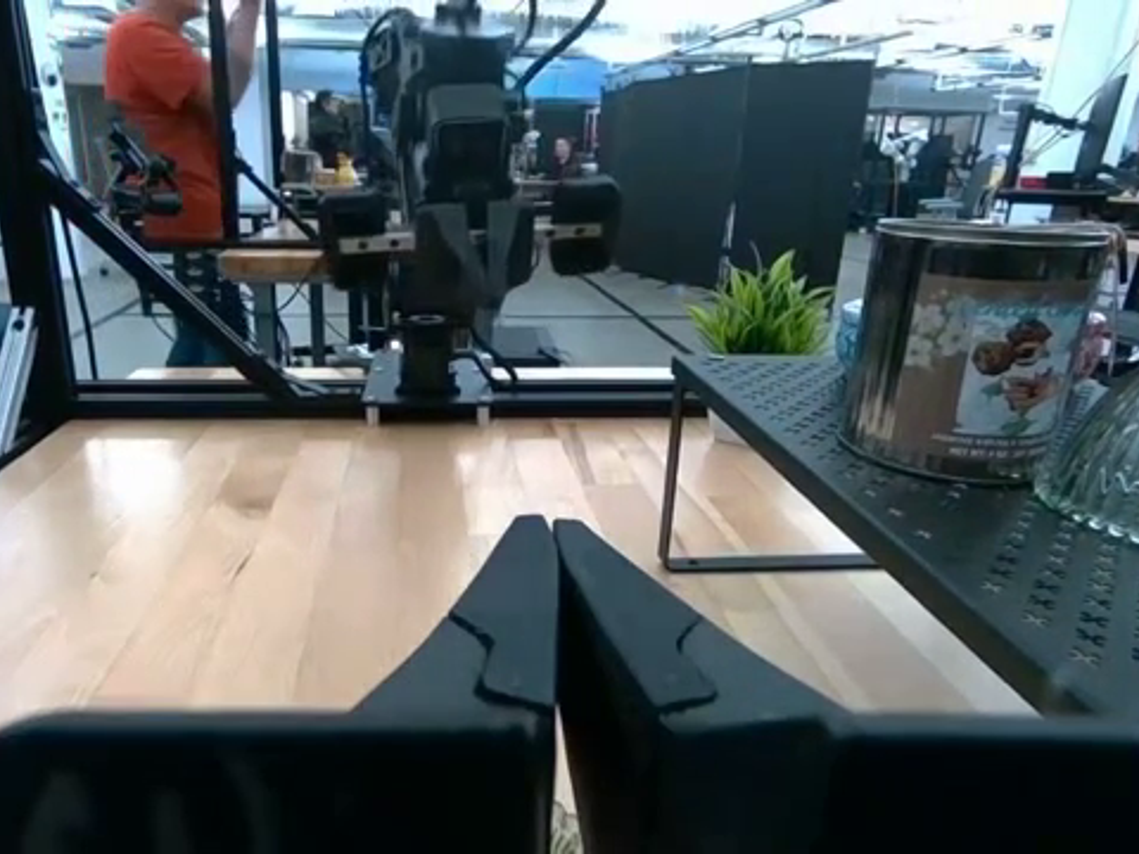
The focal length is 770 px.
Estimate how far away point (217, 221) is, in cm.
192.1
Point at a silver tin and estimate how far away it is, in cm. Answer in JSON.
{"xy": [978, 288], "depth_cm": 26.1}
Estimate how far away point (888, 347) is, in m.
0.288
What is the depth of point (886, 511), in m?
0.261
